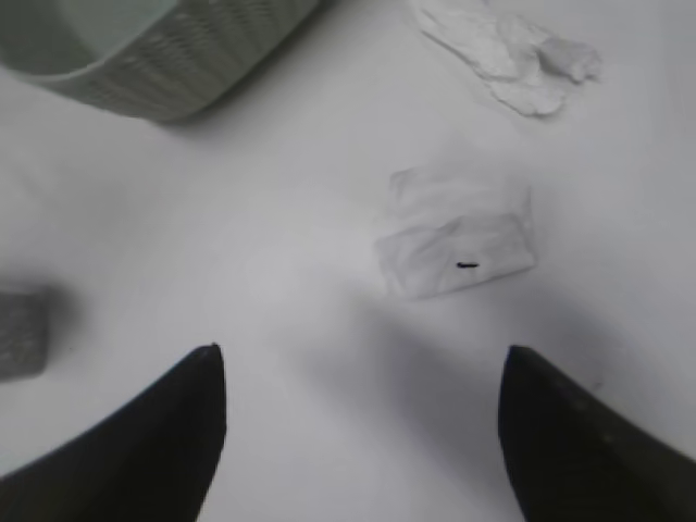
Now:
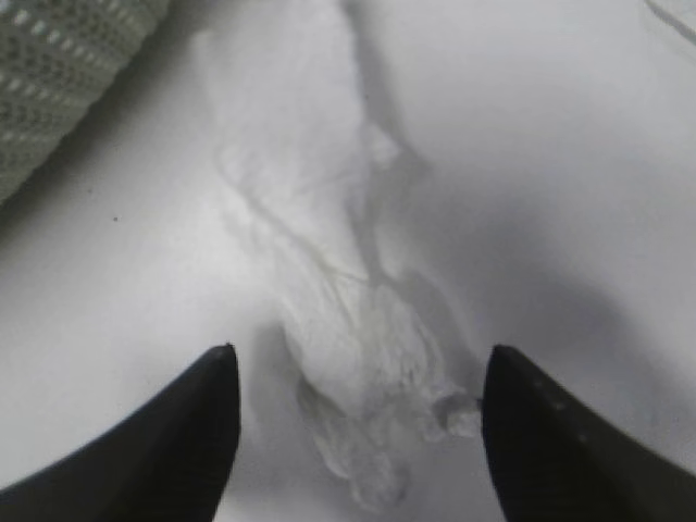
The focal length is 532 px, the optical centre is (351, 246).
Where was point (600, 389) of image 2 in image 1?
[657, 79]
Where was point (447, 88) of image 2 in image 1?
out of view
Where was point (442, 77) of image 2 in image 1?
out of view
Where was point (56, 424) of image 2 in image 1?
[346, 134]
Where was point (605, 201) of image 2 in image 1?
out of view
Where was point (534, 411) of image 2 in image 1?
on the gripper
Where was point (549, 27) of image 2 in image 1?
out of view
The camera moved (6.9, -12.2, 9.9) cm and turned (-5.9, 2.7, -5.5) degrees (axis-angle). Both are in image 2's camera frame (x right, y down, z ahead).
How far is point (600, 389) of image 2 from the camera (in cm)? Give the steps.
Same point in image 1: (657, 79)
Lens distortion: small
Without the rotation = (657, 79) rotated by (5.9, -2.7, 5.5) degrees = (652, 52)
Parallax in y = 52 − 389 = -337 px
Pixels from centre = 52 − 246 = -194 px
Depth = (focal length × move down − pixels from centre × move ahead) / parallax = (532 × (-12.2) − (-194) × 9.9) / (-337) = (-6490.4 − (-1920.6)) / (-337) = -4569.8 / (-337) = 13.6 cm
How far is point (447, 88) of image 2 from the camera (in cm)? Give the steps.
Same point in image 1: out of view, so can't triangulate
Estimated depth ≈ 13.5 cm
